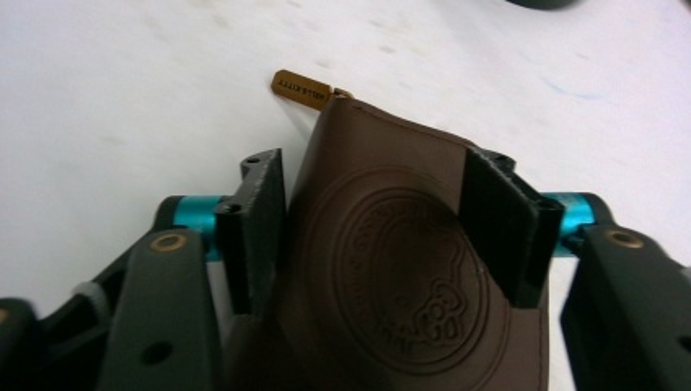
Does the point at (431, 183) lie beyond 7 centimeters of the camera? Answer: Yes
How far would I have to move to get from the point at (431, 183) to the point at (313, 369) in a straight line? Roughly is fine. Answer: 6 centimeters
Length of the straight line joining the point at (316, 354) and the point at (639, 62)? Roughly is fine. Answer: 26 centimeters
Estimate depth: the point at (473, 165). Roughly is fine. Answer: 10 centimeters
